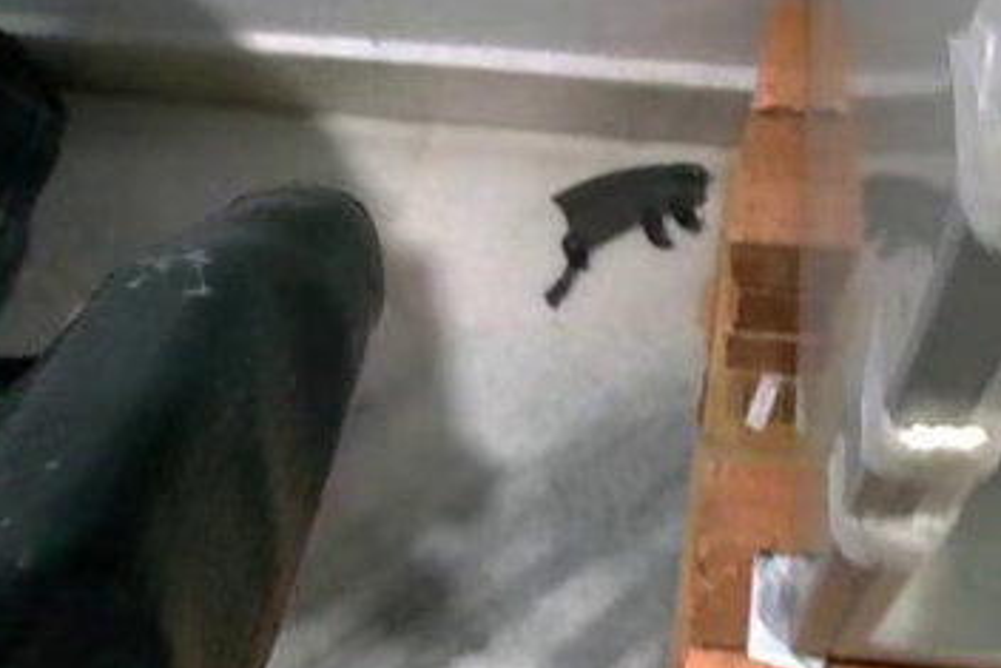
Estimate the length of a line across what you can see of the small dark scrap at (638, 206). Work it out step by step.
Actual span ≈ 13.0 cm
Endpoints: (560, 249), (705, 170)
Apparent span = √((705 − 560)² + (249 − 170)²) = 165 px
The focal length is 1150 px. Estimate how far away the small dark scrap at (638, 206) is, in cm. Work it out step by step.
Depth = focal length × actual span / apparent span = 1150 × 13.0 / 165 = 90.6 cm
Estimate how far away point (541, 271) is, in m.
0.881
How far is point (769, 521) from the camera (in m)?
0.593
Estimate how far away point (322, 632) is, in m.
0.765
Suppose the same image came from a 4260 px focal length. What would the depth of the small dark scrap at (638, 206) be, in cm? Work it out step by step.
Depth = focal length × actual span / apparent span = 4260 × 13.0 / 165 = 335.6 cm
